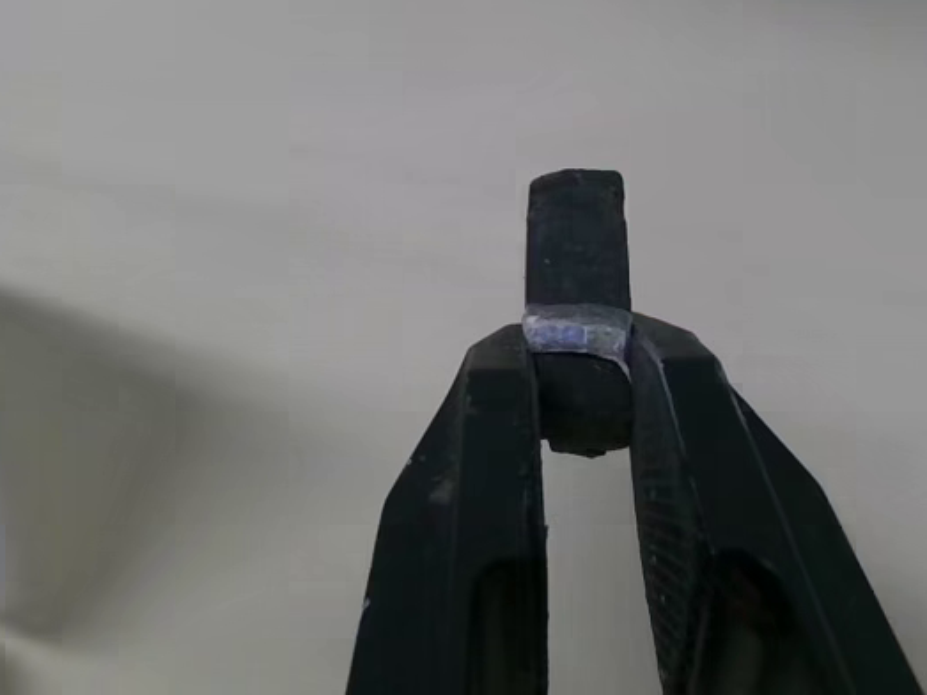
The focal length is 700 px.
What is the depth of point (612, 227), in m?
0.103
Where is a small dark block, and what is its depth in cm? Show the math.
Location: (575, 270)
Endpoints: (527, 239), (626, 239)
Size in the image = 626 - 527 = 99 px
Real size ≈ 1.4 cm
Depth = focal length · real size / size in the image = 700 · 1.4 / 99 = 9.9 cm
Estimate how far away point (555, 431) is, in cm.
8.7
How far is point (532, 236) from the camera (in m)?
0.103
